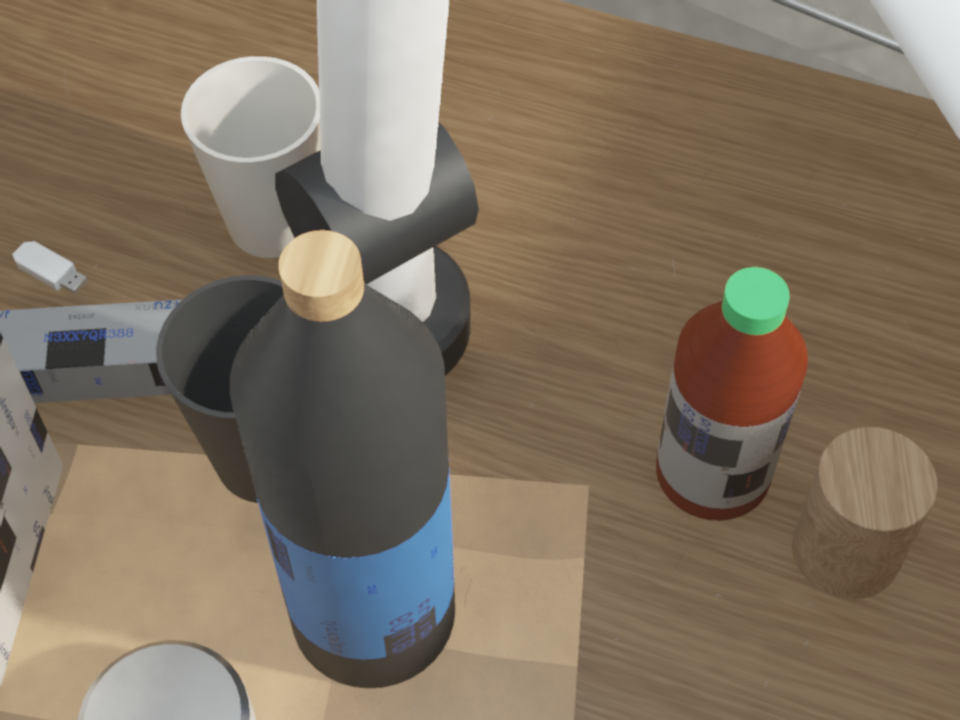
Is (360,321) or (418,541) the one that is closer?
(360,321)

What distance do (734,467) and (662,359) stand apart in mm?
125

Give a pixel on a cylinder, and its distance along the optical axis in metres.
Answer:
[863, 512], 0.771 metres

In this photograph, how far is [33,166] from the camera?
1.002 meters

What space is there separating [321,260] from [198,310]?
0.840 ft

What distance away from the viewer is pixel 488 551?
850 mm

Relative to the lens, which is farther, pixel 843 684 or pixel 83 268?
pixel 83 268

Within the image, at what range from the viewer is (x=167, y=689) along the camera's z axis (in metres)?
0.771

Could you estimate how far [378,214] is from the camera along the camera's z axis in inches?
30.99

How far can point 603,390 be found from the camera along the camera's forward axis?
0.907 metres

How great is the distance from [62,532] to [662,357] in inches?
14.04

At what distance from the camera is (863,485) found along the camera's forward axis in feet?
2.556

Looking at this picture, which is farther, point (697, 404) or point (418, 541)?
point (697, 404)

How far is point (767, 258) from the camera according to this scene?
95.8 cm

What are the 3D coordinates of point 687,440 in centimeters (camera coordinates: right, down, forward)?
(10.8, 4.2, 80.7)

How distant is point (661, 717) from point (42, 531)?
13.74 inches

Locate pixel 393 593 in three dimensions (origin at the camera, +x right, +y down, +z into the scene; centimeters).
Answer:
(-4.0, 10.8, 71.7)

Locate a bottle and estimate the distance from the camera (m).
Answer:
[350, 466], 0.612 m

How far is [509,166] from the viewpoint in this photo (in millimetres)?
999
